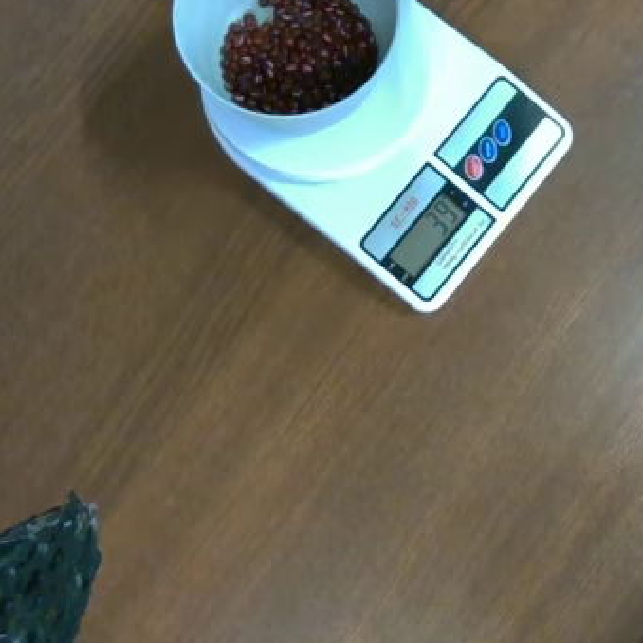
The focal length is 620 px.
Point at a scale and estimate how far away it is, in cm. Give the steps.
Pixel: (412, 179)
Edges: (306, 219), (456, 33)
Size in the image = √((456 − 306)² + (219 − 33)²) = 239 px
Physical size ≈ 15.1 cm
Distance from the camera = focal length × physical size ÷ size in the image = 620 × 15.1 ÷ 239 = 39.2 cm
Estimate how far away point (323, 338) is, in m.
0.388
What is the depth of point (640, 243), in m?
0.395
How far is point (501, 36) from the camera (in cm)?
41.3
